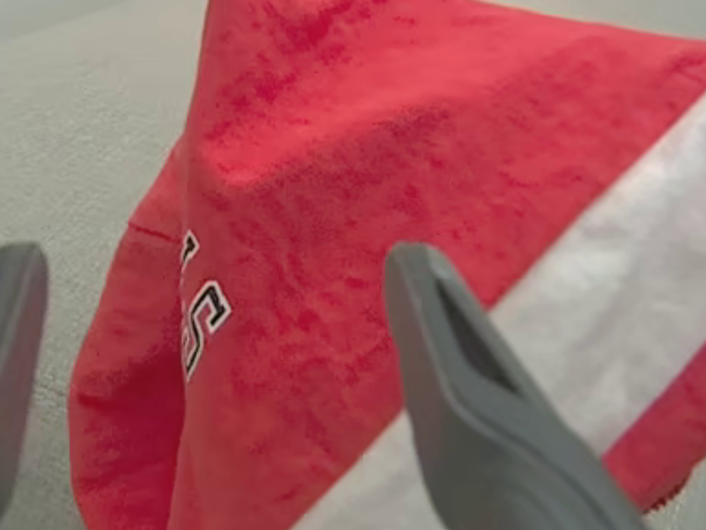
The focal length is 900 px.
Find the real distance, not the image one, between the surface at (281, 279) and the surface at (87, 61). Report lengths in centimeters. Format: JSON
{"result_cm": 43.6}
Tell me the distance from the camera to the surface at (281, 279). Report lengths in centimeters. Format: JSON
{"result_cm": 18.7}
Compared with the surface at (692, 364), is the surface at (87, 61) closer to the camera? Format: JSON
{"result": false}
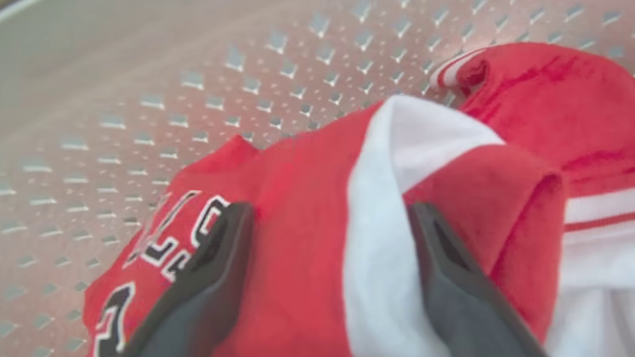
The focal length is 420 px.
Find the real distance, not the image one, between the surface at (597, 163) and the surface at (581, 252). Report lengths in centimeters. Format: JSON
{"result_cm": 3.2}
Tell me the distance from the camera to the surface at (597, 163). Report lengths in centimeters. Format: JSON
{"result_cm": 12.4}
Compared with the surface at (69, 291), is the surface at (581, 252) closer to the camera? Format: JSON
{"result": true}
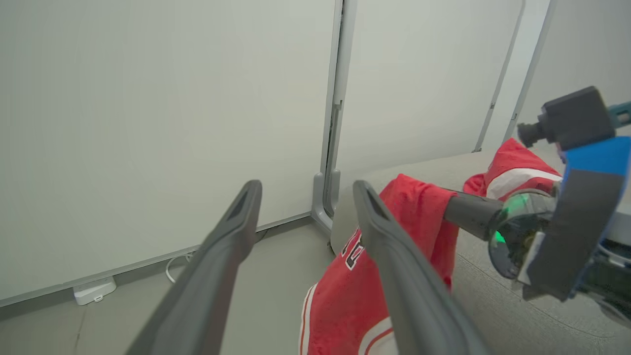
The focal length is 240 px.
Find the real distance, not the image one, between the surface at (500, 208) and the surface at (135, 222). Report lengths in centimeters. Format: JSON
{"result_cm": 75.4}
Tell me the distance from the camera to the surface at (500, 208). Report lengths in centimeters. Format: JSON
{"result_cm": 14.3}
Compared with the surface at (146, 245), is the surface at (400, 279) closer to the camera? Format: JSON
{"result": true}
